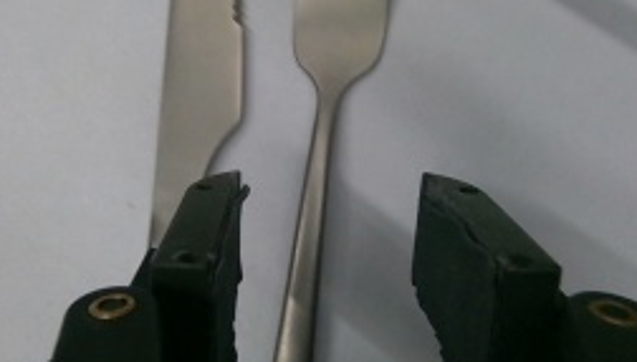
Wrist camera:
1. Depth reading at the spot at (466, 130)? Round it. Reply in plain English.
Around 13 cm.
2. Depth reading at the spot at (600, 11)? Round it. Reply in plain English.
Around 14 cm.
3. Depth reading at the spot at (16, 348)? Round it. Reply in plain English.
Around 13 cm.
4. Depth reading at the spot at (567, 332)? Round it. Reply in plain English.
Around 7 cm.
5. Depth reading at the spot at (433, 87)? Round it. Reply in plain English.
Around 14 cm.
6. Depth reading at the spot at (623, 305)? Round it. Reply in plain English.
Around 7 cm.
